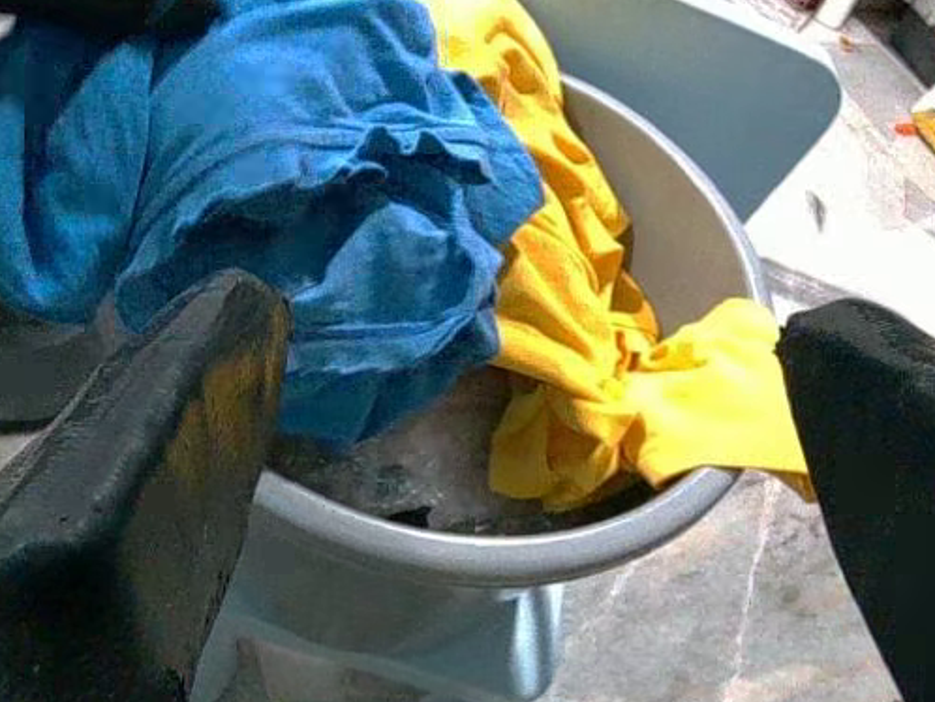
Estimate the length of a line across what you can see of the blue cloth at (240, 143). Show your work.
True size ≈ 18.4 cm
Endpoints: (11, 37), (498, 263)
Size in pixels = √((498 − 11)² + (263 − 37)²) = 537 px
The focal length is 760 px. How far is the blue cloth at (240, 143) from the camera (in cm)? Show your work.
Distance = focal length × true size / size in pixels = 760 × 18.4 / 537 = 26.0 cm
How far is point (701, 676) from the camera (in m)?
0.89
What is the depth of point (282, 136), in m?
0.27
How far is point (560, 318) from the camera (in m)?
0.36
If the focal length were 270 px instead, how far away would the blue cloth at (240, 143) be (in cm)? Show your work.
Distance = focal length × true size / size in pixels = 270 × 18.4 / 537 = 9.3 cm
